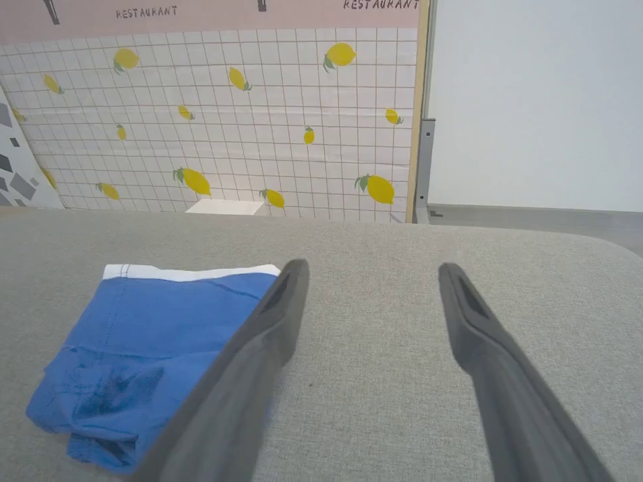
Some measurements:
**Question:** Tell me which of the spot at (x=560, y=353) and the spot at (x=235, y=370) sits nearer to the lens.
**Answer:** The spot at (x=235, y=370)

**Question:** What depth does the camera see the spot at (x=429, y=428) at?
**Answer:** 23 cm

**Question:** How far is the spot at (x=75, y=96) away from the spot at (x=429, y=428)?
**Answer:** 128 cm

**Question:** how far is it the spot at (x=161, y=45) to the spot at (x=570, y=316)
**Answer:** 108 cm

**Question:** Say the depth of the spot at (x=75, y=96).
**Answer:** 105 cm

